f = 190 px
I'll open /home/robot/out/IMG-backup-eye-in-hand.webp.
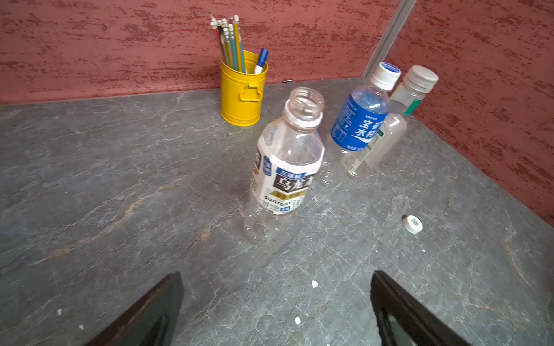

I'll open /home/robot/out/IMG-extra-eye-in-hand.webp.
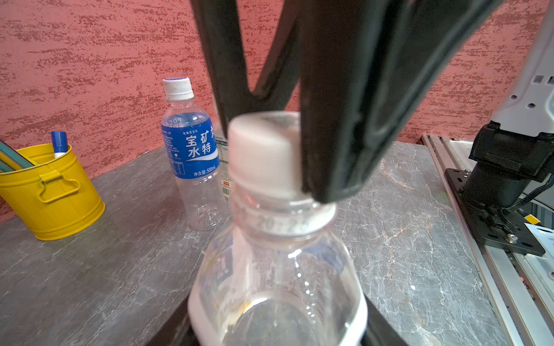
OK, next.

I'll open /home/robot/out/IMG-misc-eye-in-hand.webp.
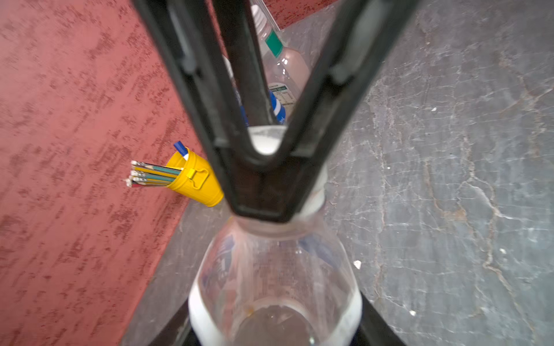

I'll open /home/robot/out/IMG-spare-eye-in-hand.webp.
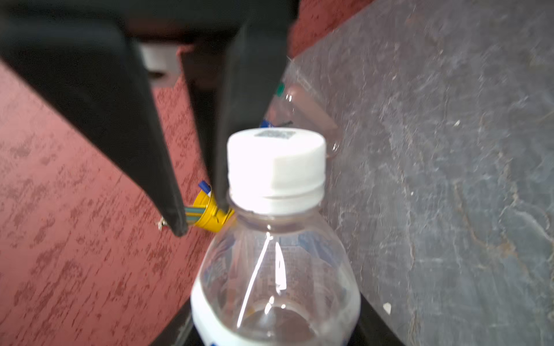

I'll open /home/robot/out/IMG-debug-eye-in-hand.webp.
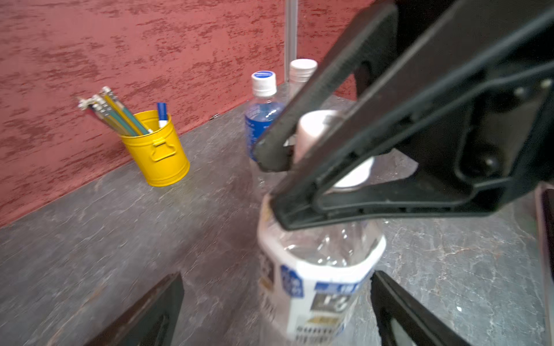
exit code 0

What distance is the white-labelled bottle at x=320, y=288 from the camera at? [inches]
3.1

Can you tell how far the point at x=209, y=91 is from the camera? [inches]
23.5

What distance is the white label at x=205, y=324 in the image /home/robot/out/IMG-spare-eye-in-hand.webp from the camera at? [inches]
2.3

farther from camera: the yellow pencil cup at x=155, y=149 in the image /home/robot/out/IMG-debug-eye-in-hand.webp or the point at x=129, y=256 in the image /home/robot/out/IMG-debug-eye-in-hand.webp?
yellow pencil cup at x=155, y=149 in the image /home/robot/out/IMG-debug-eye-in-hand.webp

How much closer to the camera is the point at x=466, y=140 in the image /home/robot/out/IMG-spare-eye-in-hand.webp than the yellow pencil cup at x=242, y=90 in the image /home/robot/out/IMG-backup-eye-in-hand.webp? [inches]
6.1

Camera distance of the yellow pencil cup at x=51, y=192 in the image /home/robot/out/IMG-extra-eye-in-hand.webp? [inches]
10.9

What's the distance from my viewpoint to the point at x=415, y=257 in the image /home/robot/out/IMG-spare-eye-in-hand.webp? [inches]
8.4

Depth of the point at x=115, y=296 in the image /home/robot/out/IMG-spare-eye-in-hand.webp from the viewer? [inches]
18.0

